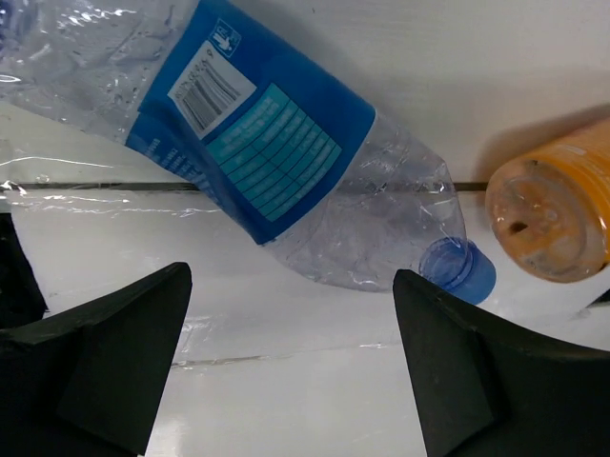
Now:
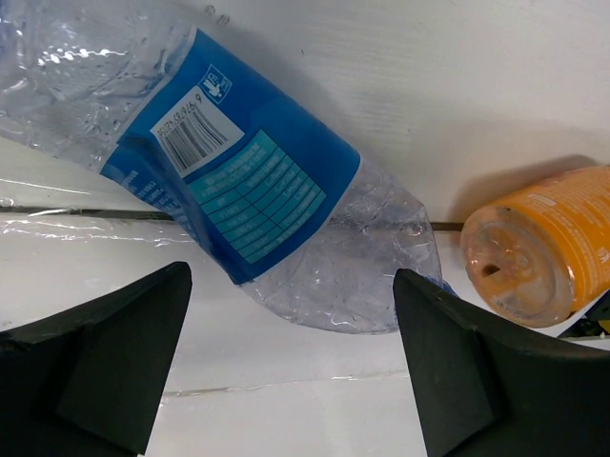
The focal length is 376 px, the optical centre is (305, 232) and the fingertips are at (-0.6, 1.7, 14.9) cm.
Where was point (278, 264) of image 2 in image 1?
[298, 221]
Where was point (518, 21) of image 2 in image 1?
out of view
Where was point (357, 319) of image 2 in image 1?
[380, 277]
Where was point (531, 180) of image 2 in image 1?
[559, 131]
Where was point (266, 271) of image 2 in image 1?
[287, 229]
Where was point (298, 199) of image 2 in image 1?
[314, 154]
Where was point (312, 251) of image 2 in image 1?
[331, 210]
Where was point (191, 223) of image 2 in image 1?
[213, 187]
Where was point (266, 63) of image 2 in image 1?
[276, 22]
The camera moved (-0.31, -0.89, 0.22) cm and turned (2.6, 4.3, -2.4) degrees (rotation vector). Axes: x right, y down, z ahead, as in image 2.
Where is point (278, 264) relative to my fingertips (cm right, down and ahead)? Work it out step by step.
Match in image 1: (298, 221)
Lens distortion: small
With the camera's turn undone = (298, 221) rotated by (-2.6, -4.3, 2.4) degrees = (270, 237)
Shift in y = 237 - 264 = -27 px
Pixels from centre = 237 - 232 = 5 px
Depth = (focal length * move down - pixels from centre * move ahead) / shift = (376 * (-0.89) - 5 * 0.22) / (-27) = (-334.64 - 1.1) / (-27) = -335.74 / (-27) = 12.4 cm
Right of the camera = (x - centre x) * depth / focal length = (278 - 305) * 12.4 / 376 = -0.9 cm
Down from the camera = (y - centre y) * depth / focal length = (264 - 232) * 12.4 / 376 = 1.1 cm
From the fingertips = (right, down, depth) - fingertips = (-0.9, 1.1, 12.4) - (-0.6, 1.7, 14.9) = (-0.3, -0.6, -2.5) cm
Between the fingers? no
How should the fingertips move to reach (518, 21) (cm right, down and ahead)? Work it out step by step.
Match in image 1: out of view, so can't triangulate
Depth: about 15.5 cm
Right of the camera: about 8.9 cm
Down from the camera: about -8.8 cm
From the fingertips = (right, down, depth) - fingertips = (8.9, -8.8, 15.5) - (-0.6, 1.7, 14.9) = (9.5, -10.5, 0.6) cm
Between the fingers? no
